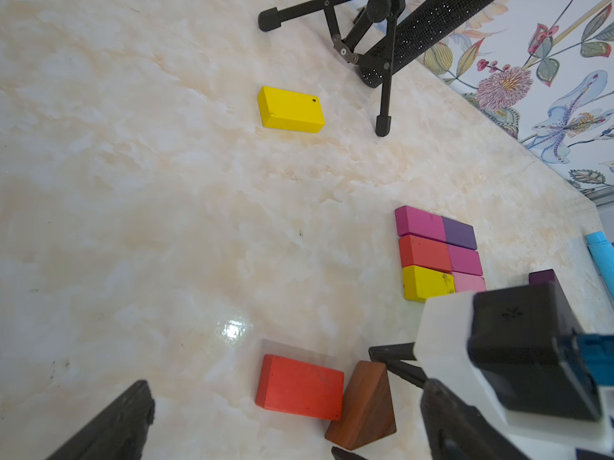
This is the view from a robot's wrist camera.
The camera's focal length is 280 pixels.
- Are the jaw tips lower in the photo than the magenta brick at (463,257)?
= Yes.
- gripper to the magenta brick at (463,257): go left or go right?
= right
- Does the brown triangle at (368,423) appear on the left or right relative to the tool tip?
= right
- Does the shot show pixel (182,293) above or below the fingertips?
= Above.
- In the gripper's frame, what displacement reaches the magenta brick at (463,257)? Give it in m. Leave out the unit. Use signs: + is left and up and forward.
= -0.197, -0.070, 0.208
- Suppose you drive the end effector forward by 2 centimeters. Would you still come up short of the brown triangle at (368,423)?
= Yes.
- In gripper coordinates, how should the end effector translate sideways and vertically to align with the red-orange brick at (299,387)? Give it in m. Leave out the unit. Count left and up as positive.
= -0.007, -0.075
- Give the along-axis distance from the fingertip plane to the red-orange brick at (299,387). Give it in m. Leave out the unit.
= 0.059
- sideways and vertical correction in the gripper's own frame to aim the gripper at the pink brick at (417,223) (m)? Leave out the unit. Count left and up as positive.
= -0.134, -0.028
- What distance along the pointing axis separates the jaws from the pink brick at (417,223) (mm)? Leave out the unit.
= 203
